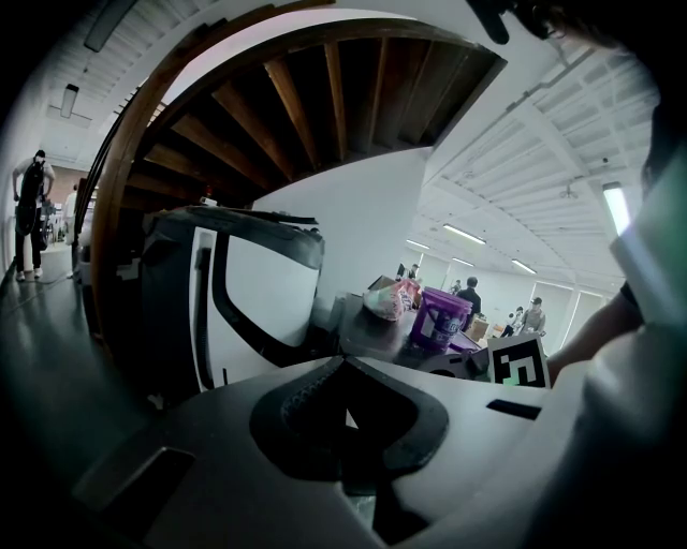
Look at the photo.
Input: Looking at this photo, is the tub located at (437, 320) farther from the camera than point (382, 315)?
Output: No
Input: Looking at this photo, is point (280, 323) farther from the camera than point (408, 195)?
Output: No
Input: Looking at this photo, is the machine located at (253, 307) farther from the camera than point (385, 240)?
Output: No
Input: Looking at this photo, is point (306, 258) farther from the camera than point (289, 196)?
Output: No
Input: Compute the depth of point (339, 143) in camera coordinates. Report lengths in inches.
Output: 45.0
